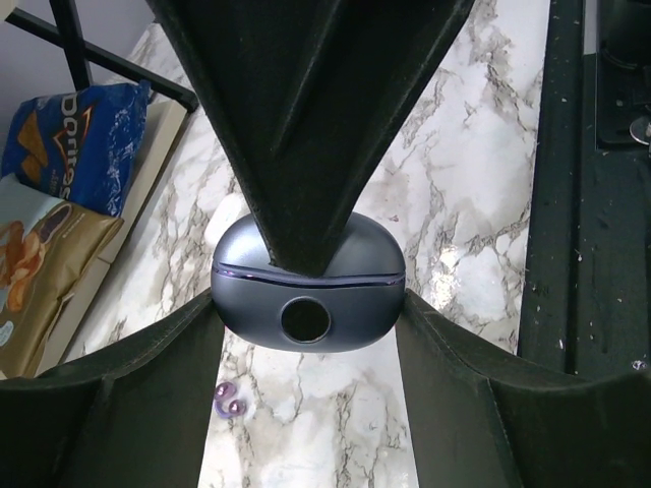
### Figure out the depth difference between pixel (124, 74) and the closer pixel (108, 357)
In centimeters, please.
It's 45.8 centimeters farther away.

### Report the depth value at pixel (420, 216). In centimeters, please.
Roughly 34.5 centimeters.

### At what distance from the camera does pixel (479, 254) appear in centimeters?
Estimated at 30.9 centimeters.

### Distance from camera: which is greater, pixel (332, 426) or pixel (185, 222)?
My answer is pixel (185, 222).

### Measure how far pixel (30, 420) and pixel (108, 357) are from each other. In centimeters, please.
Roughly 3.5 centimeters.

